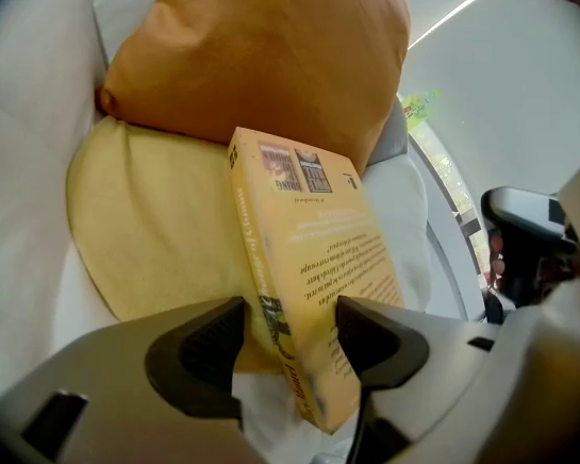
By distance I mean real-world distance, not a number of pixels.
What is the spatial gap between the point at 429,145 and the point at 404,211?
580 millimetres

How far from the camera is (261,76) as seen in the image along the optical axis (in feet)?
0.320

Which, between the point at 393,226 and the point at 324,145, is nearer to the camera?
the point at 324,145

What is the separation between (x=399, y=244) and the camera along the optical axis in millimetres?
278

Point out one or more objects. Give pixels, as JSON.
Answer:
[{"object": "book", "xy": [319, 243]}]

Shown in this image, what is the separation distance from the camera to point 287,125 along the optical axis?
0.144m

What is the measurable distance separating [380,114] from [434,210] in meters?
0.453

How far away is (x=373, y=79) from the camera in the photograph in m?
0.144

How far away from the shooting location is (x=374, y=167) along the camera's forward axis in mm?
353

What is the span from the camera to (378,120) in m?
0.205

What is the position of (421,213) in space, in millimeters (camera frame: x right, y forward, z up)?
(310, 315, 39)

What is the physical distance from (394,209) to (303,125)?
265 mm

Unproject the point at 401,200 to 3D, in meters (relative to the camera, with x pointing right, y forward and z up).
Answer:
(0.250, 0.313, 0.067)

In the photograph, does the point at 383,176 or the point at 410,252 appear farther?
the point at 383,176

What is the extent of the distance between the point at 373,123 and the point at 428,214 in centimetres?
46.1

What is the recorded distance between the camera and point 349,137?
0.194 metres

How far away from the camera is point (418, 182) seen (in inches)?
13.57

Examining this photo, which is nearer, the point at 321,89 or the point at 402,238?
the point at 321,89
